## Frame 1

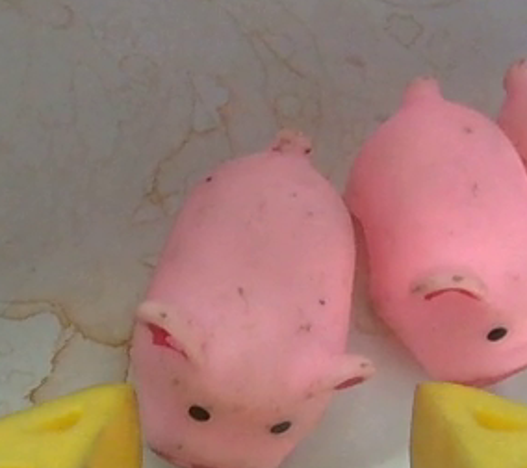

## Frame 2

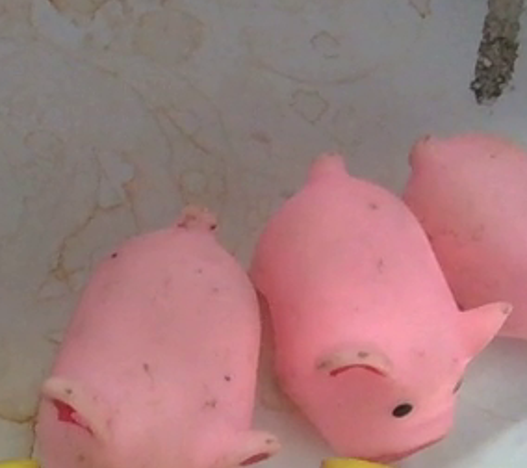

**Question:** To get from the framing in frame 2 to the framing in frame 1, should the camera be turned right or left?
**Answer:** left

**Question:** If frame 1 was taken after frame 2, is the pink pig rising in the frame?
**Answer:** yes

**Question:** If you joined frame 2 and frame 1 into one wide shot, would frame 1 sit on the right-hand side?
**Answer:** no

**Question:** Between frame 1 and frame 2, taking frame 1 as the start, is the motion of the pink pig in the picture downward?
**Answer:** yes

